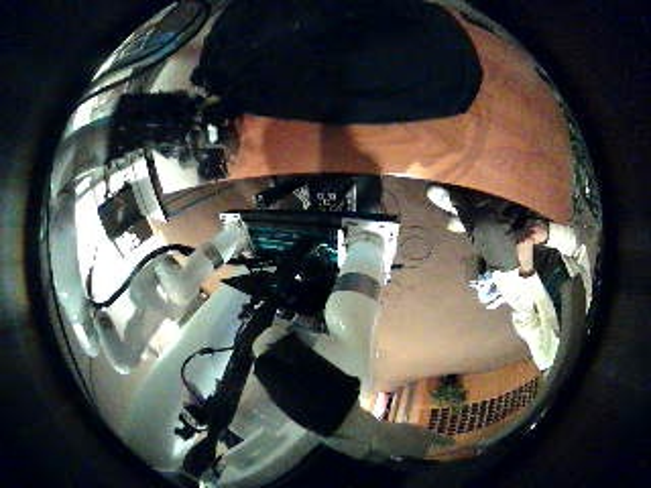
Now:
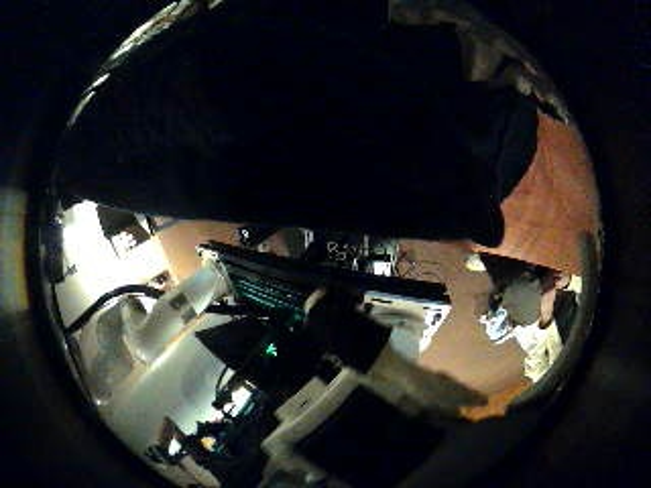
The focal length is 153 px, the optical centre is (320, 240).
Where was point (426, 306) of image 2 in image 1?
[382, 224]
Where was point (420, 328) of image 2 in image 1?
[380, 243]
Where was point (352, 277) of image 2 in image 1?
[334, 213]
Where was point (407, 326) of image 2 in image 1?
[371, 241]
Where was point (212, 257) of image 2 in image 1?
[234, 218]
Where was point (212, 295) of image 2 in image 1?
[235, 249]
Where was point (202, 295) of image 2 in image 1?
[228, 247]
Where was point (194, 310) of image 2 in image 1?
[222, 258]
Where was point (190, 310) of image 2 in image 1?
[219, 258]
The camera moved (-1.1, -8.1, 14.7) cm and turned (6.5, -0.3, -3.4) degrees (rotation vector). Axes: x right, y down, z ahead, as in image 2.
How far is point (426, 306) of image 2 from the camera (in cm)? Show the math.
Match in image 1: (382, 224)
Lens distortion: too large to triangulate
Depth ≈ 17.4 cm
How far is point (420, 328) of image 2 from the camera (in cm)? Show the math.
Match in image 1: (380, 243)
Lens distortion: too large to triangulate
Depth ≈ 18.4 cm
